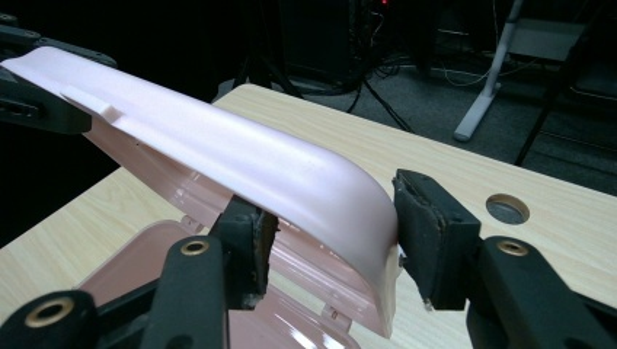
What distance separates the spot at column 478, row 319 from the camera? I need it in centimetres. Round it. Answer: About 7 centimetres.
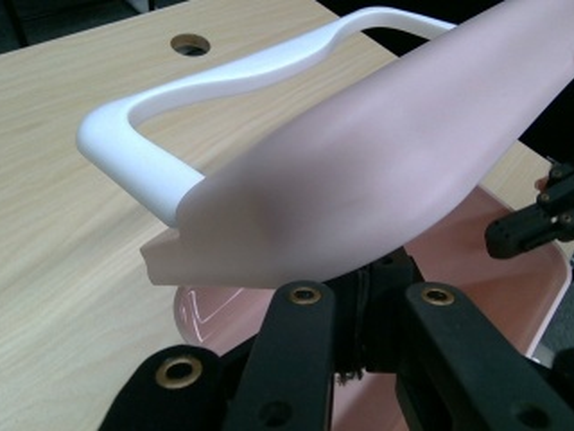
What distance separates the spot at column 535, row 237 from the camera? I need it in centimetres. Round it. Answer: About 23 centimetres.
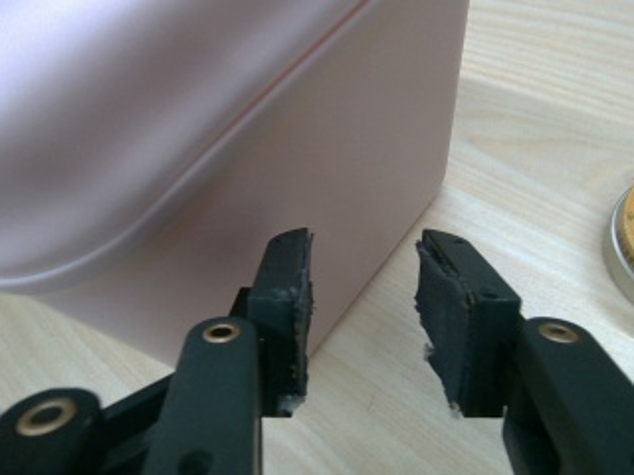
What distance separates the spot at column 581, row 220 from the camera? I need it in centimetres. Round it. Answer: About 19 centimetres.
